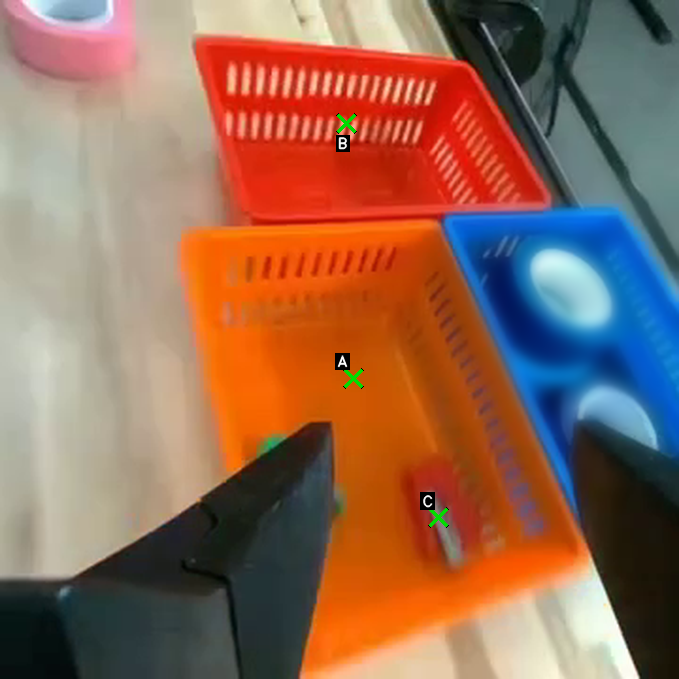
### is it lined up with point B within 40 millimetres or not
no

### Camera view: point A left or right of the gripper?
left

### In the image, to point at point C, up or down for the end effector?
down

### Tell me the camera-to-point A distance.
about 278 millimetres

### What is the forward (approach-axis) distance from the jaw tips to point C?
about 105 millimetres

